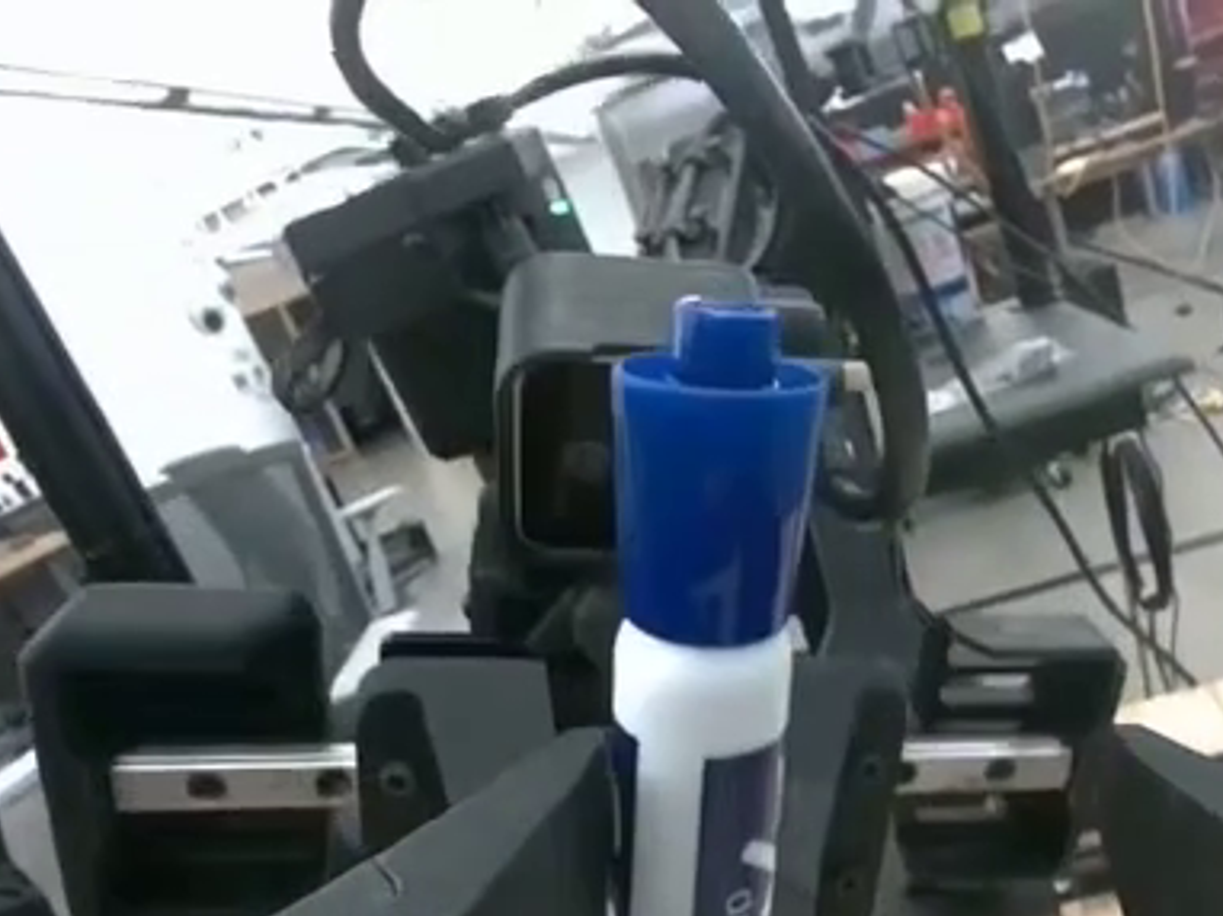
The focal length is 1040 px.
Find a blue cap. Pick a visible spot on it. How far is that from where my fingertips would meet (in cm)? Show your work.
Where the fingertips would meet: at (856, 760), depth ≈ 10.9 cm
Blue cap: at (721, 405), depth ≈ 8.7 cm
Forward = object depth - fingertip depth = 8.7 - 10.9 = -2.2 cm
Right of the fingertips ≈ -1.3 cm
Down from the fingertips ≈ -3.3 cm
Total distance = √(forward² + right² + down²) = √((-2.2)² + (-1.3)² + (-3.3)²) = 4.2 cm
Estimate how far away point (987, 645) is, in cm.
19.6
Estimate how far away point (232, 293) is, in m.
3.994
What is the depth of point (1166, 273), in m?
4.492
